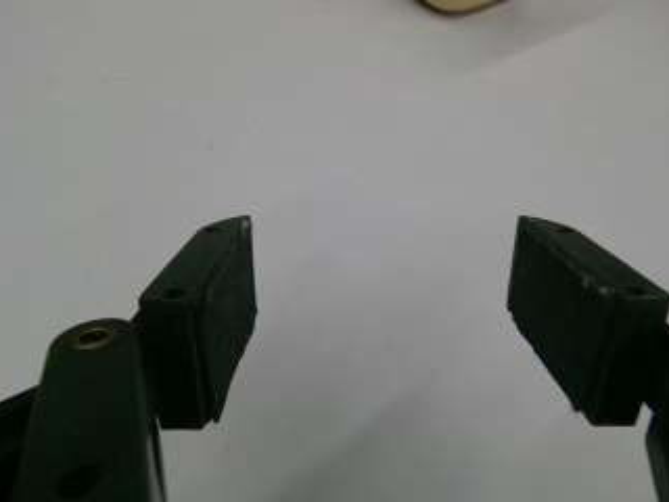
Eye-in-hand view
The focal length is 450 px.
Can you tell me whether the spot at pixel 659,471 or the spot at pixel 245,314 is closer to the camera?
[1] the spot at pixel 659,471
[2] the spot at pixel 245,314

[1]

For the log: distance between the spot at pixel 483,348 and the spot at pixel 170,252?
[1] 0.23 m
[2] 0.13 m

[2]

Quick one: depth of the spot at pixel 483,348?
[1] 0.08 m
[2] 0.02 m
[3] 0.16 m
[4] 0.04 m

[3]

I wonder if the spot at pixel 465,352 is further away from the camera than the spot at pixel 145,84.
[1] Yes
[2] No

[2]

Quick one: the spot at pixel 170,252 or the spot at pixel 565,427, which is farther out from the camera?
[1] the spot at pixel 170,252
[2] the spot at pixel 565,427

[1]

